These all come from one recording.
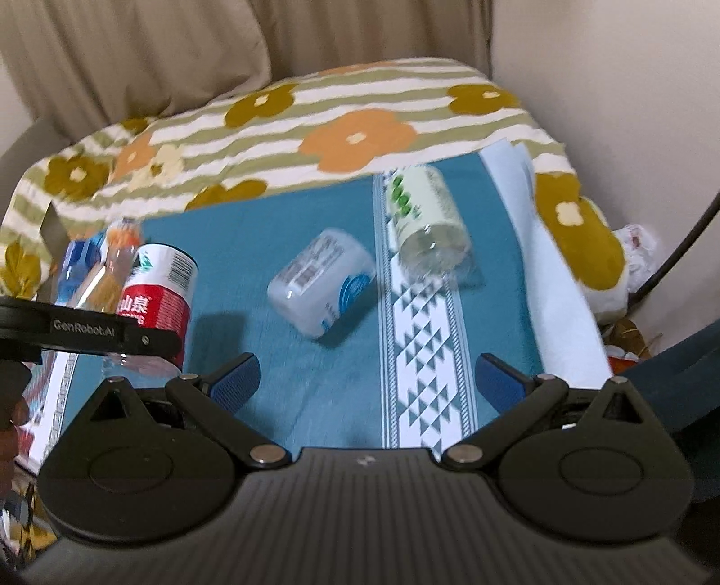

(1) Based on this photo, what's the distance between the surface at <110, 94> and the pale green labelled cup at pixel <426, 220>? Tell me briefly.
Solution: About 170.9cm.
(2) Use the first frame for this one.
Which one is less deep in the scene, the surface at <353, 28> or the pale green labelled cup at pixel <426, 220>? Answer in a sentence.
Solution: That's the pale green labelled cup at pixel <426, 220>.
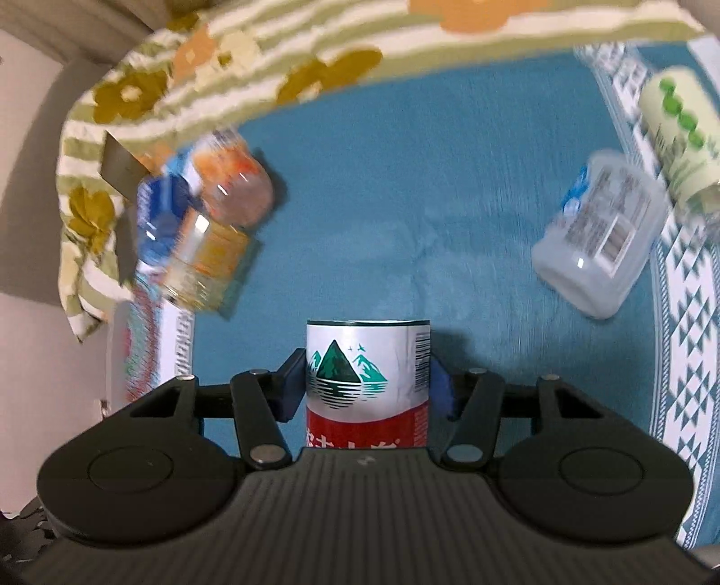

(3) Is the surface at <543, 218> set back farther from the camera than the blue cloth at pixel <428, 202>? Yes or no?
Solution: no
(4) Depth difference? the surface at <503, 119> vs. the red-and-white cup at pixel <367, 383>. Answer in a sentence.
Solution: It's 10.6cm deeper.
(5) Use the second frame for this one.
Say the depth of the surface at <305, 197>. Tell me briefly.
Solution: Around 27.9cm.
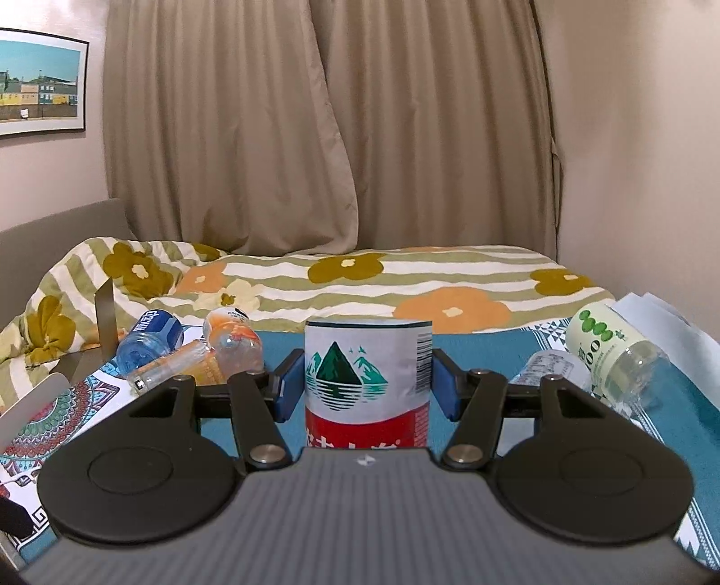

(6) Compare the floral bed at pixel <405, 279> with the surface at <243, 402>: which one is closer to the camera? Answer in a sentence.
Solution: The surface at <243, 402> is nearer the lens.
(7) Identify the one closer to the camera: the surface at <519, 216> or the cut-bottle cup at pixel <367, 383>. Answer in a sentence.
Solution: The cut-bottle cup at pixel <367, 383> is closer to the camera.
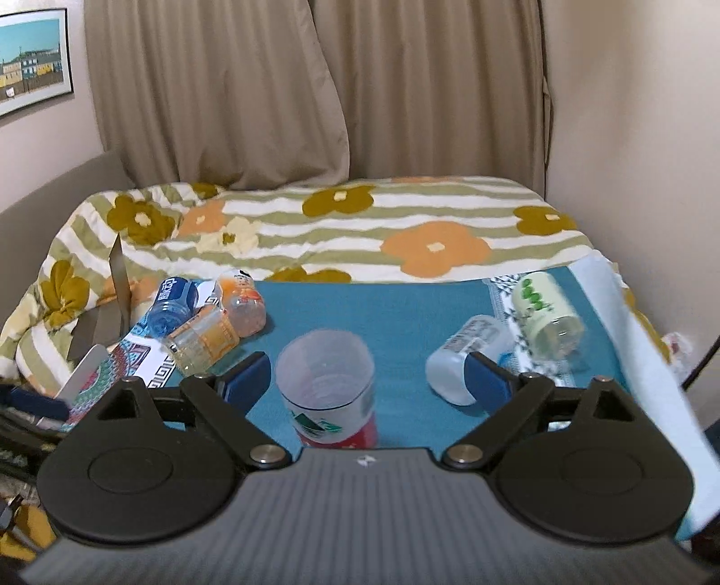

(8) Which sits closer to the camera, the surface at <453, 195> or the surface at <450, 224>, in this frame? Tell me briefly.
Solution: Should be the surface at <450, 224>.
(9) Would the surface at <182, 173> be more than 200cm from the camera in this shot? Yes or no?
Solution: no
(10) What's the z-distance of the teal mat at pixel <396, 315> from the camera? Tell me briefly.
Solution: Looks like 41.8cm.
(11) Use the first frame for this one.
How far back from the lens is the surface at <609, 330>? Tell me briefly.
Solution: Around 65.0cm.
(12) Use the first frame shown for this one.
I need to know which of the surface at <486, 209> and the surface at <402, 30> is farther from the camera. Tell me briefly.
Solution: Looks like the surface at <402, 30>.
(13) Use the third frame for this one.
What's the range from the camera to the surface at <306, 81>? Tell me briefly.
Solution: About 119.8cm from the camera.
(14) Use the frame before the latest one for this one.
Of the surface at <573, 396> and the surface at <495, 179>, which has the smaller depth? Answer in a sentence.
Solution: The surface at <573, 396> sits closer.
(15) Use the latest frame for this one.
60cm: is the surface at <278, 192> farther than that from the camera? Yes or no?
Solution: yes
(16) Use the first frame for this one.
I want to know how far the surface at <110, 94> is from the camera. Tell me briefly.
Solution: Looks like 107.2cm.
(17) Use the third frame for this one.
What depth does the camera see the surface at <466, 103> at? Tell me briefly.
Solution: About 126.6cm.
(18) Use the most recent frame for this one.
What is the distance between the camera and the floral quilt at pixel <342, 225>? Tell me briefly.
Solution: About 104.9cm from the camera.
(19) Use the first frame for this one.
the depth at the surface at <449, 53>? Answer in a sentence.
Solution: The camera is 118.9cm from the surface at <449, 53>.
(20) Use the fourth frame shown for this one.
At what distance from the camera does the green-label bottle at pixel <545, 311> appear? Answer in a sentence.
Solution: The camera is 30.9cm from the green-label bottle at pixel <545, 311>.
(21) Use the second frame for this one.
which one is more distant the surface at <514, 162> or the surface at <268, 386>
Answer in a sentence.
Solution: The surface at <514, 162> is deeper.
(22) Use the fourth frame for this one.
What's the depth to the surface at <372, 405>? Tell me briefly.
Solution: Estimated at 20.2cm.
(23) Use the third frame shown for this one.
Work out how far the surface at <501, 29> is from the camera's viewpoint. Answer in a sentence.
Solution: It's about 110.6cm away.
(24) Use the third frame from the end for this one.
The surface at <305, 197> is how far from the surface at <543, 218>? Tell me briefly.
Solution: Best guess: 18.9cm.
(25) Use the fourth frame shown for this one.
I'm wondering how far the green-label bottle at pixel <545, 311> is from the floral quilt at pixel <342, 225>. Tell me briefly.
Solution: Around 80.6cm, point to point.
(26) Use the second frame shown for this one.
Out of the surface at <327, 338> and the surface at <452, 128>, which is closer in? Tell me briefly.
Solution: Looks like the surface at <327, 338>.
